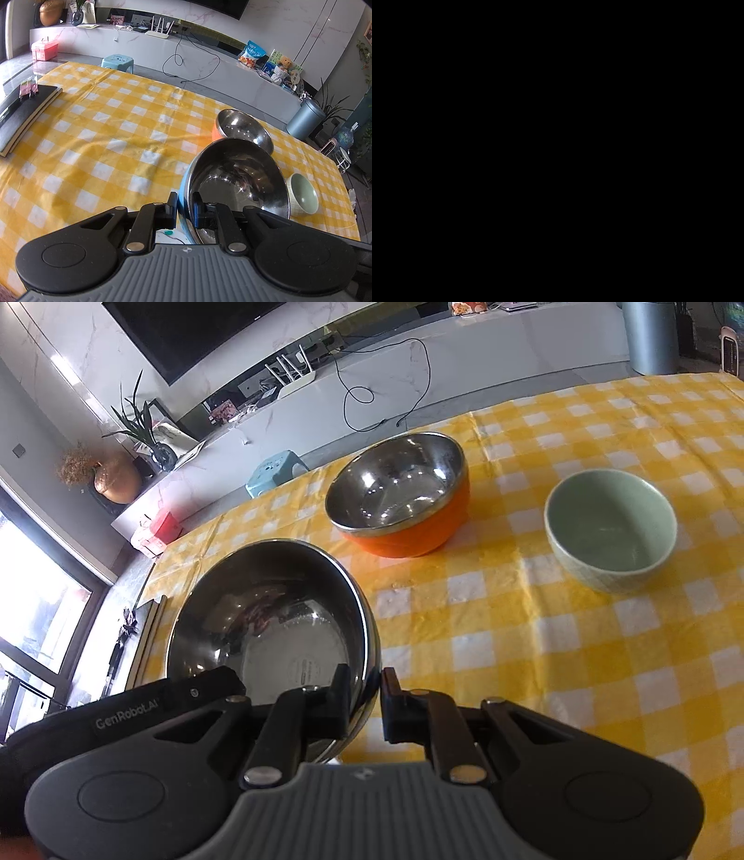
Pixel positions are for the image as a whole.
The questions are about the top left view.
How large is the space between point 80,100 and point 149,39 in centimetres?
123.4

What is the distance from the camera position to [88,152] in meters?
0.262

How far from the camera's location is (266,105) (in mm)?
1539

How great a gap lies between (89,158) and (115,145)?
0.053m

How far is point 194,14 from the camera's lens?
121.5 centimetres

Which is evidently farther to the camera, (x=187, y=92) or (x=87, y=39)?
(x=87, y=39)

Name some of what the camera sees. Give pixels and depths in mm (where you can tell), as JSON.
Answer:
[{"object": "checked tablecloth", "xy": [105, 139], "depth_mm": 291}, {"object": "green bowl", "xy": [302, 197], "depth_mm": 331}, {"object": "orange bowl", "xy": [241, 128], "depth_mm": 357}, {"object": "blue steel-lined bowl", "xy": [237, 183], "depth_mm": 201}, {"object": "black notebook", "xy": [23, 112]}]

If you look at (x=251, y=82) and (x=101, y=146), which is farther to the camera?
(x=251, y=82)

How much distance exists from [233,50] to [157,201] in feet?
5.655

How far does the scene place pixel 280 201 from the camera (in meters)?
0.173

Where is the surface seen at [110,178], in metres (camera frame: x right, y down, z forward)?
(-0.118, 0.036, 0.249)

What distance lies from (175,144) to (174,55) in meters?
1.284

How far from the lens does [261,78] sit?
1361mm

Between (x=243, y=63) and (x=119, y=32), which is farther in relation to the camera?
(x=243, y=63)

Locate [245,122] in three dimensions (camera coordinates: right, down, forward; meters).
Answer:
(0.129, -0.072, 0.358)

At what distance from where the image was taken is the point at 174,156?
0.320 metres

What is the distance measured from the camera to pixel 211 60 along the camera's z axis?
51.58 inches

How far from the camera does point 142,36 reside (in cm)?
119.4
